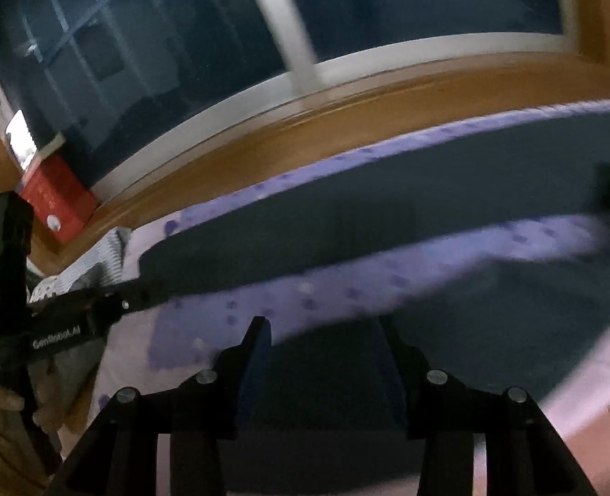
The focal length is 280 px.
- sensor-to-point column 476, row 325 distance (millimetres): 164
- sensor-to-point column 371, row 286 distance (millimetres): 217
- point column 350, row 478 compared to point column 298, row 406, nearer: point column 350, row 478
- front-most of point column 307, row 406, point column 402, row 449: point column 402, row 449
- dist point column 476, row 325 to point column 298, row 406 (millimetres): 136
